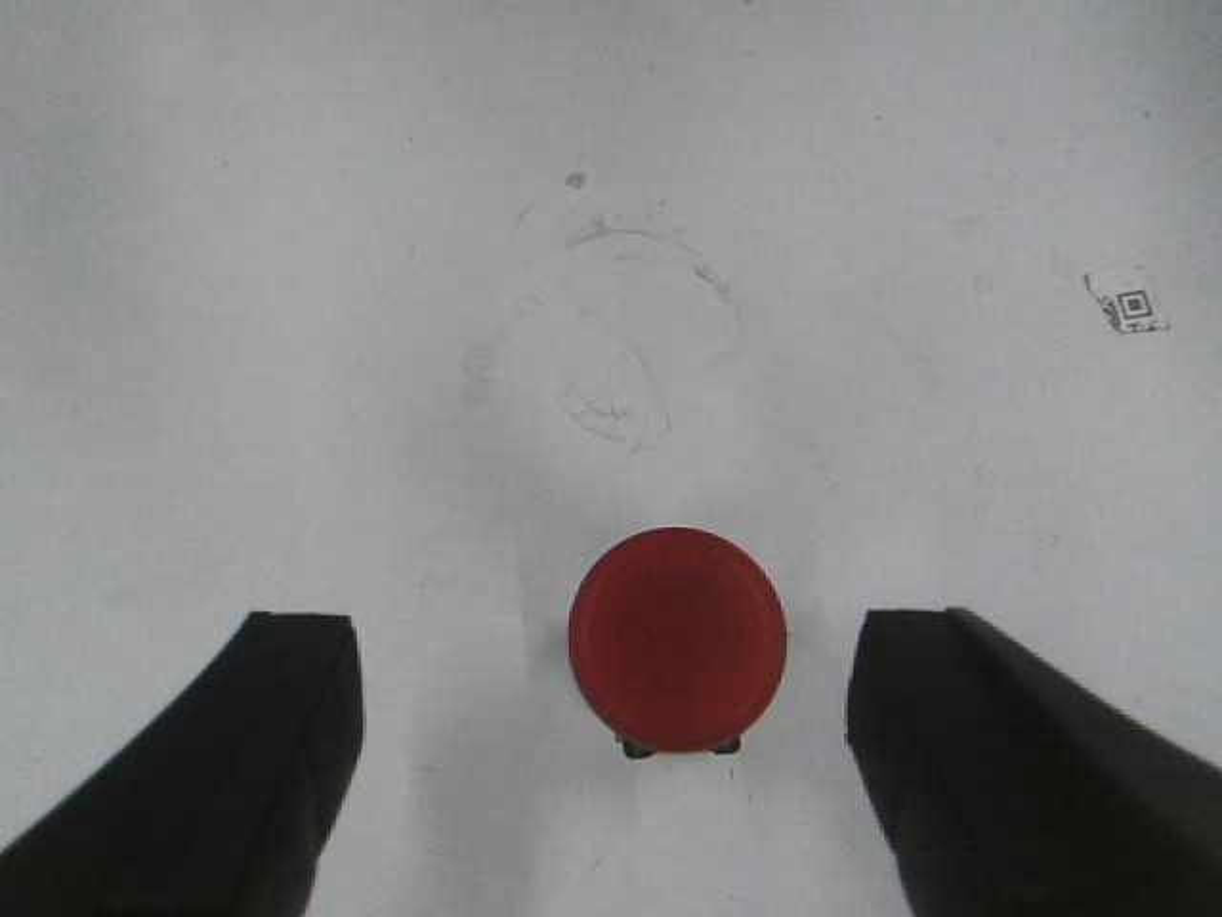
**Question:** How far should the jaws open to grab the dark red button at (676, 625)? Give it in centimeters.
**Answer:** 4.0 centimeters

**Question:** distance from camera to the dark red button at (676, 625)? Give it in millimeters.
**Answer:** 172 millimeters

